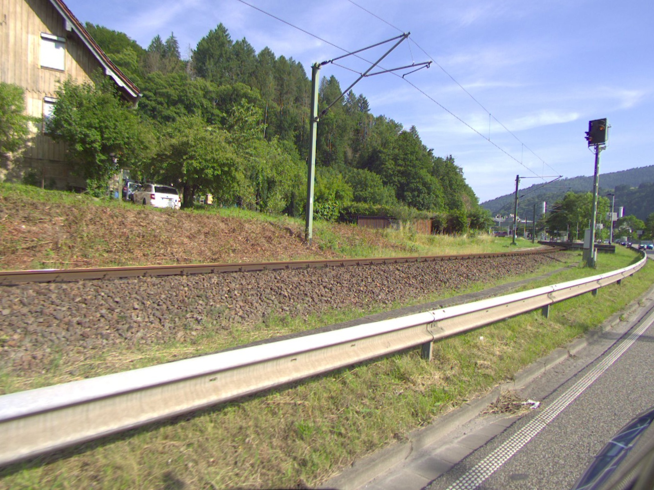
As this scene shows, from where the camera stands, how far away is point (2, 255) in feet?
29.4

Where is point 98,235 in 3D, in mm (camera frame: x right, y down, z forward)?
(-6483, -262, 11051)

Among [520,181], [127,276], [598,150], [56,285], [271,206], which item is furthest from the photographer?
[520,181]

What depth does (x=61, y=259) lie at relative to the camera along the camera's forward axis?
30.2ft

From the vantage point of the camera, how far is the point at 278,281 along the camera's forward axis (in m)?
7.13

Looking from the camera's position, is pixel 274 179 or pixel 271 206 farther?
pixel 271 206

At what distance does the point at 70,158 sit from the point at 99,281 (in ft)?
47.0

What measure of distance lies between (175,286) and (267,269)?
84.6 inches

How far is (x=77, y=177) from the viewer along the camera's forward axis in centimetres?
1703

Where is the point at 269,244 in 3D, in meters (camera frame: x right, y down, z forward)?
(-2.15, 0.00, 14.98)

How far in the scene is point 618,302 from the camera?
9709mm

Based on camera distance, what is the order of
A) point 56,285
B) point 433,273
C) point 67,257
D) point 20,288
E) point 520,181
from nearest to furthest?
point 20,288
point 56,285
point 67,257
point 433,273
point 520,181

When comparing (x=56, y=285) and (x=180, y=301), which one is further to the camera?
(x=180, y=301)

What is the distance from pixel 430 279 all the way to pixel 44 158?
53.6 feet

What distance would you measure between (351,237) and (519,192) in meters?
31.7

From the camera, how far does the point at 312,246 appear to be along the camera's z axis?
16.4m

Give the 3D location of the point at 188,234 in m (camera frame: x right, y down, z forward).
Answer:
(-4.57, -0.33, 13.10)

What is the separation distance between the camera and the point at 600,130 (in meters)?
18.4

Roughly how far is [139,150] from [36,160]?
4.20 m

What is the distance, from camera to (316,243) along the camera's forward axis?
16.8m

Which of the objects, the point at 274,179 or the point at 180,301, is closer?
the point at 180,301

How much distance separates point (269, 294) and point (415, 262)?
5.91 meters

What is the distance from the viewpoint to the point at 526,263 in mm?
17522
